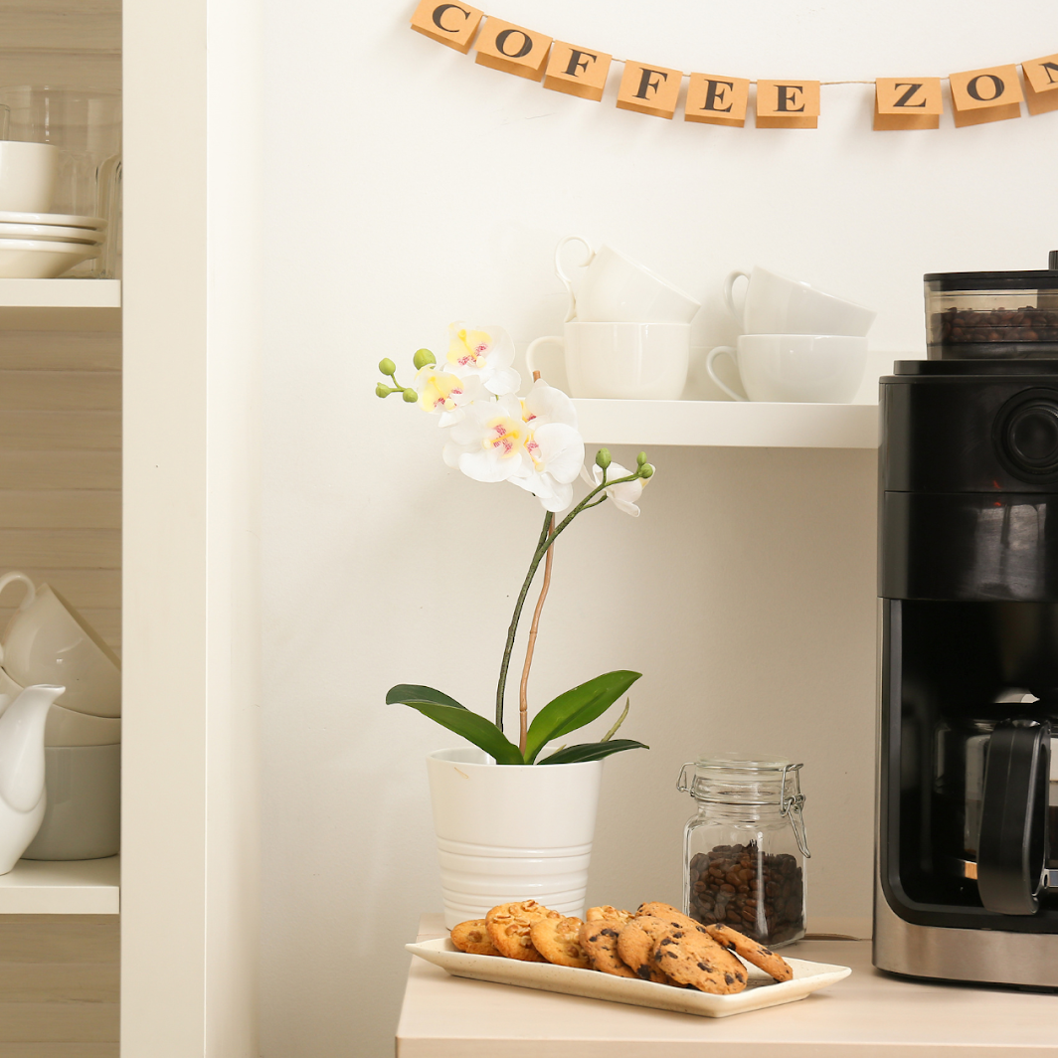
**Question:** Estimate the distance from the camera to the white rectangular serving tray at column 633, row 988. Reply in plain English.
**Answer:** Seen from the camera, the white rectangular serving tray at column 633, row 988 lies at a depth of 117.2 centimetres.

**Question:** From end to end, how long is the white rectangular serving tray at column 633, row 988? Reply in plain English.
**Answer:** In the real world, the longest dimension of the white rectangular serving tray at column 633, row 988 is about 25.3 centimetres.

